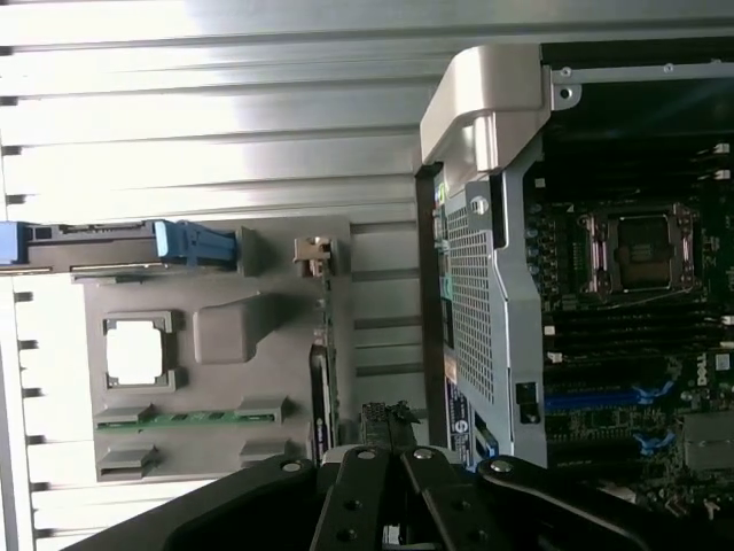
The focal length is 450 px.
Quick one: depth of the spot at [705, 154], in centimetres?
About 35.6 centimetres.
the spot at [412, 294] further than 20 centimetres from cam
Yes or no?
Yes.
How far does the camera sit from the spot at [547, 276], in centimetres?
About 36.0 centimetres.
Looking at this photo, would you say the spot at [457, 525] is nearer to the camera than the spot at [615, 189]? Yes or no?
Yes.
